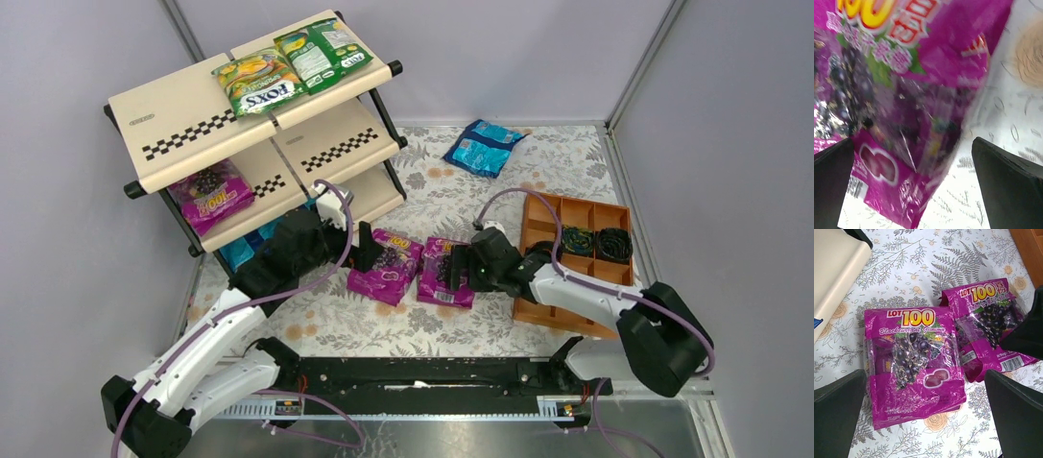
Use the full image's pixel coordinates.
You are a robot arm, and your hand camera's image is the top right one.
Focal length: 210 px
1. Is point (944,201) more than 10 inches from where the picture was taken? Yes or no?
no
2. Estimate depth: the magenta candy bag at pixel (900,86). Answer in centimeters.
about 10 centimeters
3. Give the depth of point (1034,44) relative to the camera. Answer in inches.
about 5 inches
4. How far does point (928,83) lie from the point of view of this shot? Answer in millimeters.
about 98 millimeters
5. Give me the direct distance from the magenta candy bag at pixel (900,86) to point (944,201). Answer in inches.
about 5 inches
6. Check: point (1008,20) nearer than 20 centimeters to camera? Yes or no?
yes
